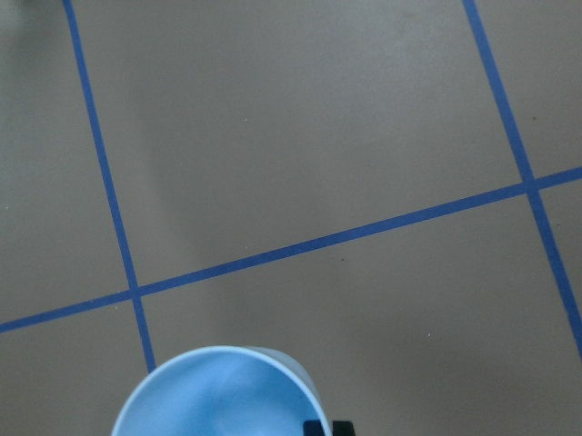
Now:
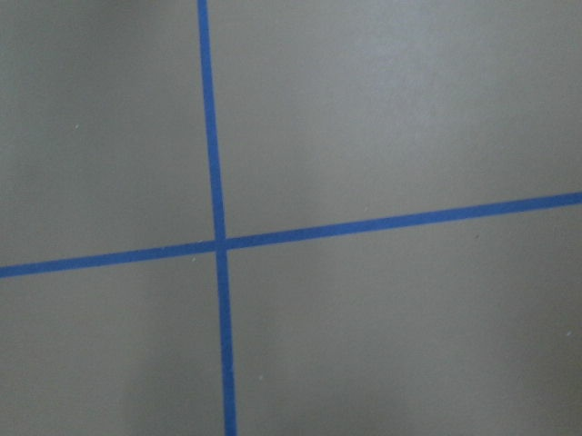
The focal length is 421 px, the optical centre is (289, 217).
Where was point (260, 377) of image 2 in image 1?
hidden
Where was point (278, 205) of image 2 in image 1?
[173, 256]
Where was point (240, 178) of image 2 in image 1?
[141, 236]
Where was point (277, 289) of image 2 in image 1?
[181, 324]
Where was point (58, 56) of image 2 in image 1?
out of view
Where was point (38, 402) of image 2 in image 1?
out of view
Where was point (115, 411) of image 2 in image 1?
out of view
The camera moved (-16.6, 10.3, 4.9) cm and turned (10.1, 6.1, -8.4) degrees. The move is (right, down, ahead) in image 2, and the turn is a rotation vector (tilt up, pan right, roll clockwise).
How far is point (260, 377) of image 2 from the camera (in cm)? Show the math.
Same point in image 1: hidden, so can't triangulate
Depth by eye ≈ 33.1 cm
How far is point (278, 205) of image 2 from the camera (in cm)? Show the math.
Same point in image 1: (173, 256)
Lens distortion: small
With the camera's turn undone = (173, 256) rotated by (-10.1, -6.1, 8.4) degrees = (108, 313)
Shift in x = 108 − 278 = -170 px
Pixels from centre = 108 − 289 = -181 px
Depth = (focal length × move right − pixels from centre × move ahead) / shift = (421 × (-16.6) − (-181) × 4.9) / (-170) = (-6988.6 − (-886.9)) / (-170) = -6101.7 / (-170) = 35.9 cm
